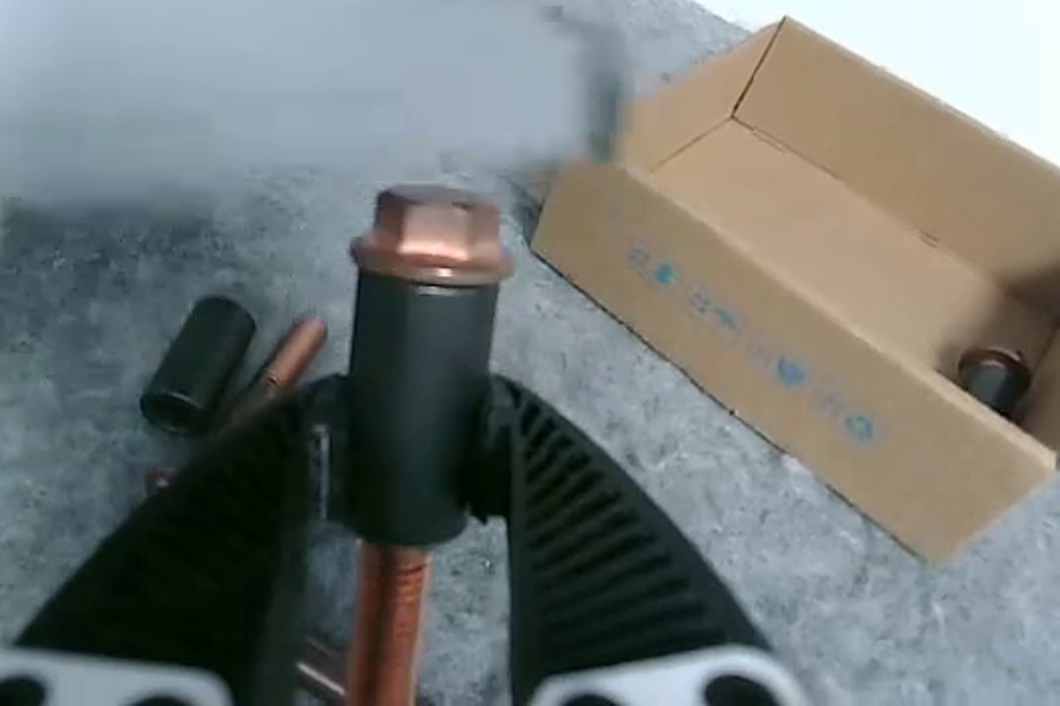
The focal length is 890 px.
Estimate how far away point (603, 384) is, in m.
0.27
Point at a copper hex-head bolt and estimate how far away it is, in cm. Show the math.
Position in the image: (432, 237)
Edge pixels: (370, 229), (499, 241)
Apparent span = √((499 - 370)² + (241 - 229)²) = 130 px
Physical span ≈ 1.7 cm
Distance = focal length × physical span / apparent span = 890 × 1.7 / 130 = 11.6 cm
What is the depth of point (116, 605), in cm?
8.0
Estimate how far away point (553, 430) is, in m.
0.12
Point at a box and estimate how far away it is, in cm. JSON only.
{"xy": [804, 229], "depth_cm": 34.4}
